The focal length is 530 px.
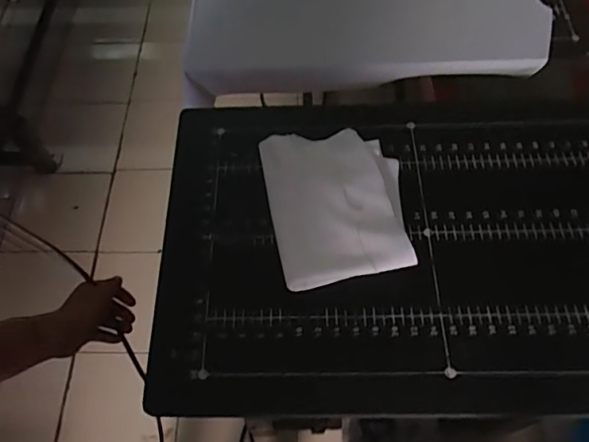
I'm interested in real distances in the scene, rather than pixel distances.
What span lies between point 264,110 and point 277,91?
0.351 feet

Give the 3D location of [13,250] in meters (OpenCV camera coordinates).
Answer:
(-0.916, 0.094, 1.680)

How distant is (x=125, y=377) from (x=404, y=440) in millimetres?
807

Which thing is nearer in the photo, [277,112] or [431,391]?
[431,391]

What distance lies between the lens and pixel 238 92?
82.0cm

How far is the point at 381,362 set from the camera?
1.787 feet

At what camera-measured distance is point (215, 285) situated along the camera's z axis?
23.32 inches

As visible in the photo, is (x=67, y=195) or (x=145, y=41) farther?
(x=145, y=41)

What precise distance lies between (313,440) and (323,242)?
0.86m

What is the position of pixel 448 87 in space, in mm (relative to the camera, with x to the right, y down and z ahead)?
(222, -193, 769)

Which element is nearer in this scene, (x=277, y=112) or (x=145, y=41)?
(x=277, y=112)

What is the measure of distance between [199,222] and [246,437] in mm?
889

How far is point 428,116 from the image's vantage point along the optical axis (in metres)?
0.72

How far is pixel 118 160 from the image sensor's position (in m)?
1.87

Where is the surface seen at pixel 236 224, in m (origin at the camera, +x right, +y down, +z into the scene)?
(-0.070, 0.004, 0.628)

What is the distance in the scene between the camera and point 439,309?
568 millimetres

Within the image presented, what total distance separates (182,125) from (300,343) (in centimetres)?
34.6

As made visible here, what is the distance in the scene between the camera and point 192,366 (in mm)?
547

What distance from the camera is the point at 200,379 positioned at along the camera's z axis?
543mm

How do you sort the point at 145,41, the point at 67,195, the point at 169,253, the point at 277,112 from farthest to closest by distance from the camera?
1. the point at 145,41
2. the point at 67,195
3. the point at 277,112
4. the point at 169,253

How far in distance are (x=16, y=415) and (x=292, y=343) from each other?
1289mm

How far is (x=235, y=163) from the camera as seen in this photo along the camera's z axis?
2.225 ft

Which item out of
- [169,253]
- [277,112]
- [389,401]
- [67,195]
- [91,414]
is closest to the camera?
[389,401]
